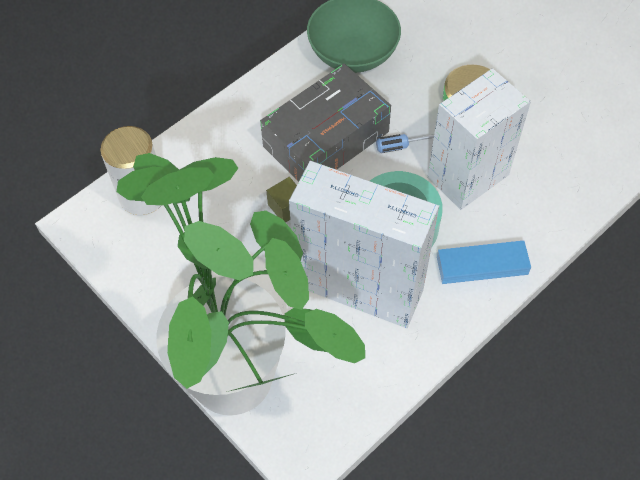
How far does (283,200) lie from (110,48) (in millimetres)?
1220

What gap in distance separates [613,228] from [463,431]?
57.8 centimetres

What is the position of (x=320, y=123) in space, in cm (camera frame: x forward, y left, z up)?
(125.9, -0.1, 15.9)

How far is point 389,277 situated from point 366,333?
4.84 inches

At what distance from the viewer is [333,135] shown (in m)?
1.249

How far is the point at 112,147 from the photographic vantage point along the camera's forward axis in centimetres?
117.3

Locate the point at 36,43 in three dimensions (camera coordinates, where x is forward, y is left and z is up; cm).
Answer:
(228.6, 70.4, 48.8)

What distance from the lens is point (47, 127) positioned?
7.075 feet

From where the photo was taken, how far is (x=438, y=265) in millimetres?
1219

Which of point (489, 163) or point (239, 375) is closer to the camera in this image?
point (239, 375)

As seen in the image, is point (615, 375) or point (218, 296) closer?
point (218, 296)

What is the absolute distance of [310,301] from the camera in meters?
1.197

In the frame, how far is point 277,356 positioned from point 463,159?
0.362 m

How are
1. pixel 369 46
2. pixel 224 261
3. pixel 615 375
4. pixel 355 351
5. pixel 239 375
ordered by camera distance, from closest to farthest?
pixel 224 261 < pixel 355 351 < pixel 239 375 < pixel 369 46 < pixel 615 375

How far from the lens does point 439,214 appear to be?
1203mm

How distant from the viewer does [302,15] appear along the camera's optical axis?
232.0cm

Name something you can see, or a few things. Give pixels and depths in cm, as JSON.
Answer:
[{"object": "bowl", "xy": [354, 33], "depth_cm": 141.7}, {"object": "block", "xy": [483, 262], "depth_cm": 119.7}]

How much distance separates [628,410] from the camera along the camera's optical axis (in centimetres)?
179.8
